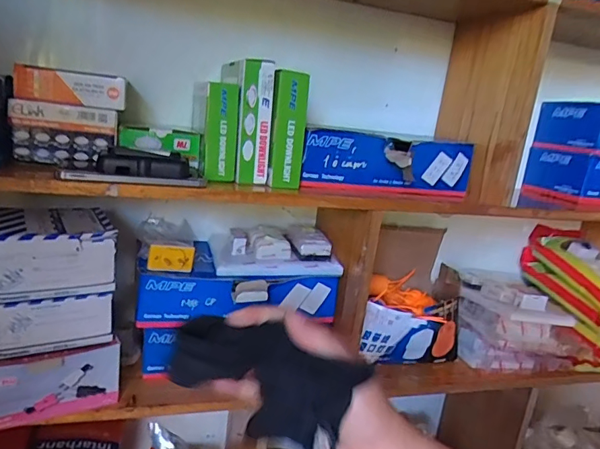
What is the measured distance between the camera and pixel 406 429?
347mm

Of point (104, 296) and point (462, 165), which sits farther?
point (462, 165)

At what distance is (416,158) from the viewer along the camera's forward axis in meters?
0.708

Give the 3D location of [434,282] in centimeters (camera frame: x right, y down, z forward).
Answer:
(26.2, 11.5, 94.8)

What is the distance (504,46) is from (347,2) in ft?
0.821

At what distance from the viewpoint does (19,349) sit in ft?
1.774

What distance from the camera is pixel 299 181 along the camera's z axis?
2.168 ft

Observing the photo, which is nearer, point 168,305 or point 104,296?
point 104,296

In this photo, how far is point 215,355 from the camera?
333 mm

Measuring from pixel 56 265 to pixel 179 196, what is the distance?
16.1 centimetres

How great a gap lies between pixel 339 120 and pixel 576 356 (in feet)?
1.941

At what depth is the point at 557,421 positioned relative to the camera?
103.2 cm

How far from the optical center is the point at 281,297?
0.689m

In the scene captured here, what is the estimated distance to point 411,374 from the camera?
0.797 m

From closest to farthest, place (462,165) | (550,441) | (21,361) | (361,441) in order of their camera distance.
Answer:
(361,441) < (21,361) < (462,165) < (550,441)

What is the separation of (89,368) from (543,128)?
0.897m

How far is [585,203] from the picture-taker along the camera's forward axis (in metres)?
0.869

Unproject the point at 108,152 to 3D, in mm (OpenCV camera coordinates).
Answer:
(-225, -84, 541)

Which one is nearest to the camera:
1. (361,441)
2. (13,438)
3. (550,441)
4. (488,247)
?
(361,441)

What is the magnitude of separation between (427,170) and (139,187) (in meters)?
0.424

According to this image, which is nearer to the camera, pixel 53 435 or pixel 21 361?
pixel 21 361

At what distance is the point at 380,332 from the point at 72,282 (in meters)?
0.466

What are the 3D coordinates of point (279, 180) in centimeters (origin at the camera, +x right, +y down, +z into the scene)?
(-2.8, -6.0, 64.0)
